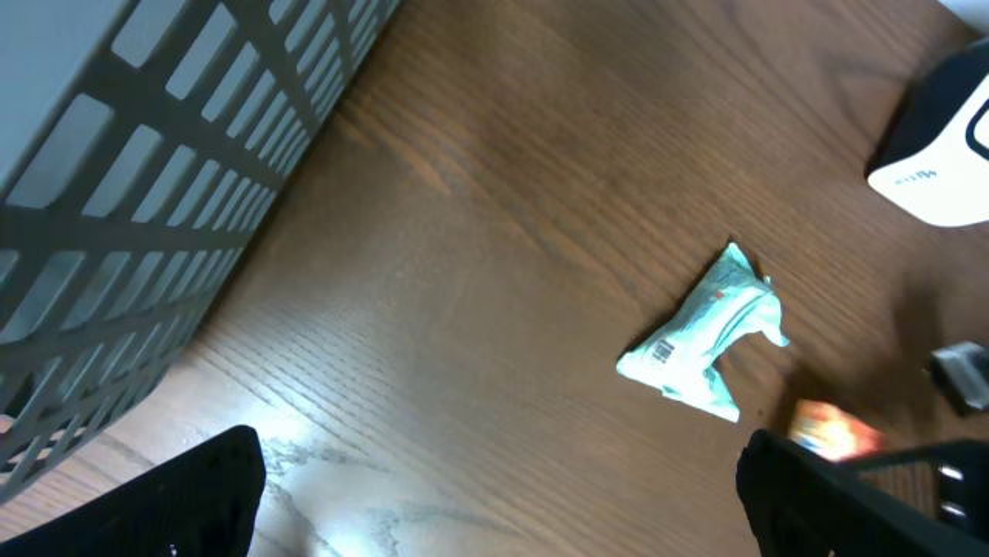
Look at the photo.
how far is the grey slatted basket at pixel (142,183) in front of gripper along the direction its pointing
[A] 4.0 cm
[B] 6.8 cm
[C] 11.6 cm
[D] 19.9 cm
[B]
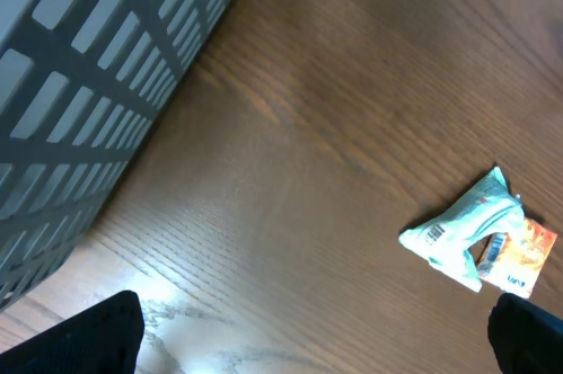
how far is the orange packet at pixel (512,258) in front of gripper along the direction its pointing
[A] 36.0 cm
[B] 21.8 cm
[B]
